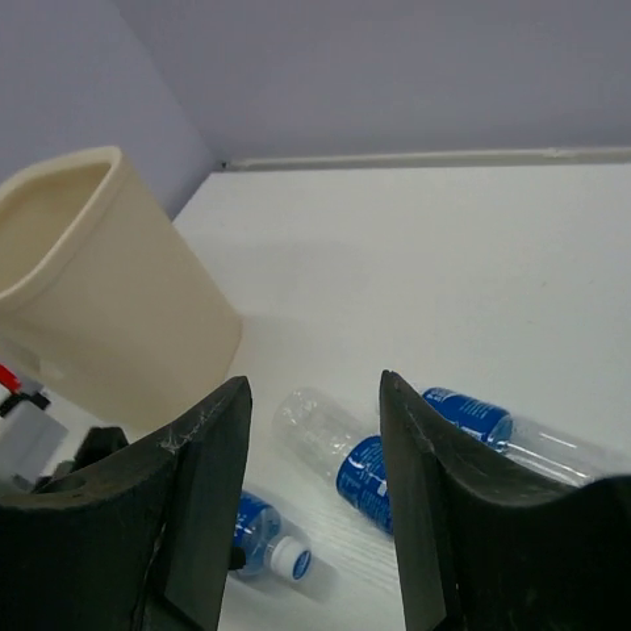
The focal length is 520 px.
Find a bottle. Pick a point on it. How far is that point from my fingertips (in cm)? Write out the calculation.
Where the fingertips would meet: pixel (314, 386), depth ≈ 14.9 cm
Bottle: pixel (325, 437), depth ≈ 52.0 cm
Forward = object depth − fingertip depth = 52.0 − 14.9 = 37.1 cm
Right of the fingertips ≈ -0.2 cm
Down from the fingertips ≈ 9.8 cm
Straight-line distance = √(forward² + right² + down²) = √(37.1² + (-0.2)² + 9.8²) = 38.4 cm
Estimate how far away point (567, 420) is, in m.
0.441
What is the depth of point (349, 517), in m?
0.462
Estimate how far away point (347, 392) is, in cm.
54.8
